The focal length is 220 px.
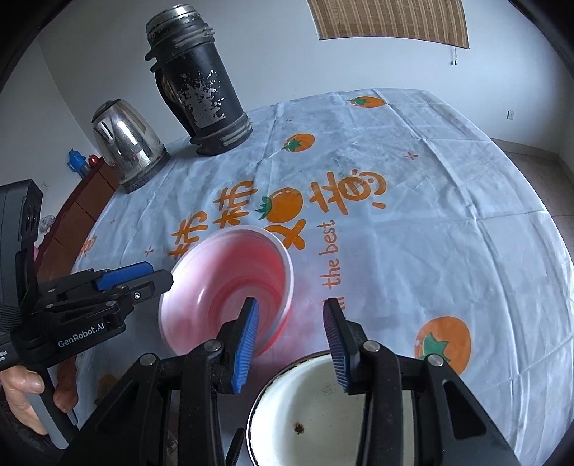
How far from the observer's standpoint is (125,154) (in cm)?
38.9

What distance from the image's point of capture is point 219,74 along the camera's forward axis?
28.9cm

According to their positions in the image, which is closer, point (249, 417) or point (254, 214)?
point (249, 417)

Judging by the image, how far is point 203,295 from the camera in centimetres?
18.5

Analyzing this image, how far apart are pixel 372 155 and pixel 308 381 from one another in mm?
280

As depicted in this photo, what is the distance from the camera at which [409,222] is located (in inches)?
7.82

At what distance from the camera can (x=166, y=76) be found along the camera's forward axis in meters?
0.264

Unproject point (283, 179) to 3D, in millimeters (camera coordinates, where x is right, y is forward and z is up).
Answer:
(-8, 286, 90)

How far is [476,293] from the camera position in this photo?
13.9 cm

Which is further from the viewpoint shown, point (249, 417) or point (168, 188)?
point (168, 188)

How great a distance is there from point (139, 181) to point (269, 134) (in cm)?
34.0

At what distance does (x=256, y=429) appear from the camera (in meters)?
0.094

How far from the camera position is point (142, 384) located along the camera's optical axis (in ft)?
0.158

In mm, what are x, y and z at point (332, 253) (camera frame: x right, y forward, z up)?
(40, 202, -6)

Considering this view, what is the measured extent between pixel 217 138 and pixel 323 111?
22.6 cm

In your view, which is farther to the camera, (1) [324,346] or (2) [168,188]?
(2) [168,188]

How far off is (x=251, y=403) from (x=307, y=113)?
0.498m
